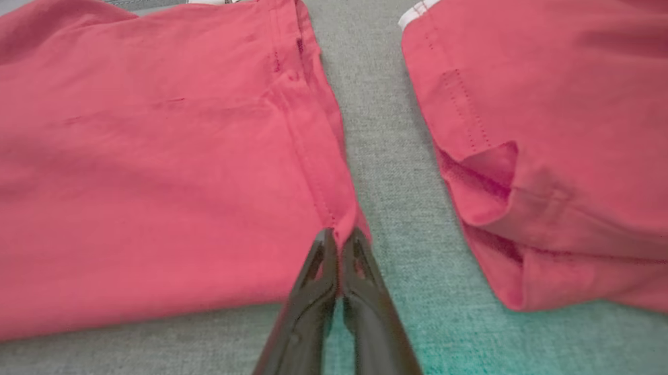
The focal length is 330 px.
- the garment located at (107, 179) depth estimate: 12.9 centimetres
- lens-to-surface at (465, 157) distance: 11.5 centimetres
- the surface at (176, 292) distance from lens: 10.2 centimetres
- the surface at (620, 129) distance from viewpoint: 10.5 centimetres
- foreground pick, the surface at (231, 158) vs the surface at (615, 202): the surface at (615, 202)
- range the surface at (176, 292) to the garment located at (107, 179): 5.9 centimetres
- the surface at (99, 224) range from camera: 11.9 centimetres
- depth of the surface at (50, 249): 11.3 centimetres
